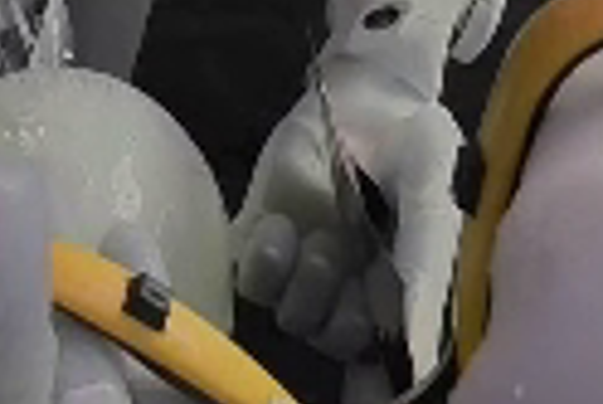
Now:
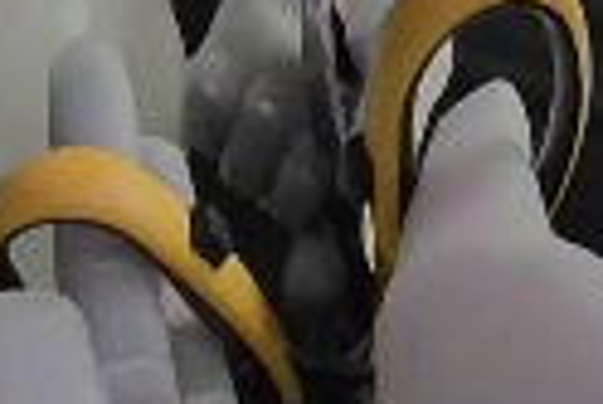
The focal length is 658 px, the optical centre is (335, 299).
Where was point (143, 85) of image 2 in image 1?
[193, 250]
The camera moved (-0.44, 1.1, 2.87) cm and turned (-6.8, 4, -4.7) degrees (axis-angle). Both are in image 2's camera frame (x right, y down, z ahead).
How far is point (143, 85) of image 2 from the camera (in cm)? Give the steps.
Same point in image 1: (193, 250)
Lens distortion: too large to triangulate
Depth ≈ 23.5 cm
